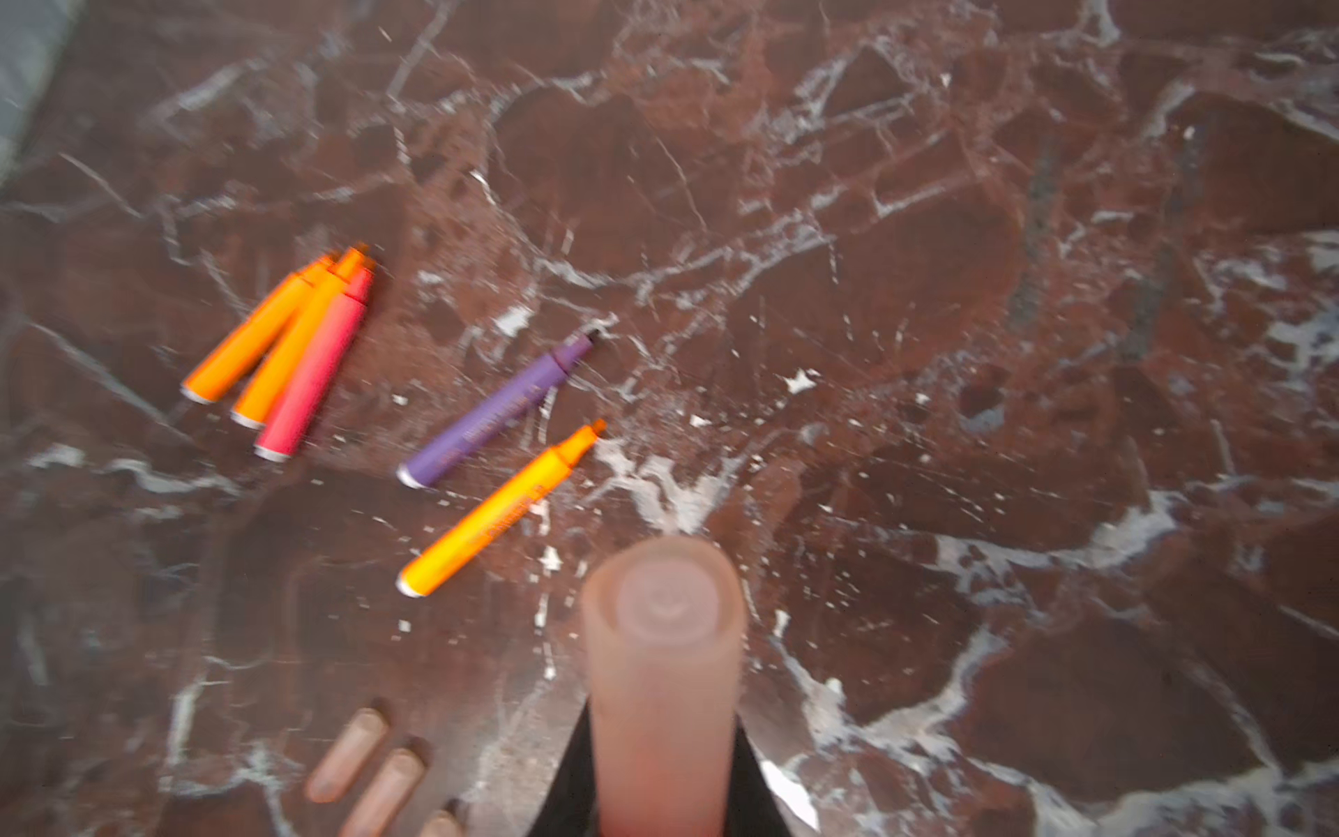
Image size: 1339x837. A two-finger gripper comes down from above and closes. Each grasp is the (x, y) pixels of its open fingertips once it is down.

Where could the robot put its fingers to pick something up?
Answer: [[492, 382], [522, 438]]

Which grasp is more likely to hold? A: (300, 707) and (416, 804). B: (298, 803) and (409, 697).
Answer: B

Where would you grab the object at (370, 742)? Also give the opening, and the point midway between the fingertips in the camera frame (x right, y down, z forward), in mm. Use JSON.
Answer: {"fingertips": [[294, 809], [417, 696]], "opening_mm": 79, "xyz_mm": [-142, 148, 224]}

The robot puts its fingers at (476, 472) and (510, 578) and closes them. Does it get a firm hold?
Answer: Yes

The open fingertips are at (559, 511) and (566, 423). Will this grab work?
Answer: No

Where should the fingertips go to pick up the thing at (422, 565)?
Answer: [[494, 476], [529, 538]]

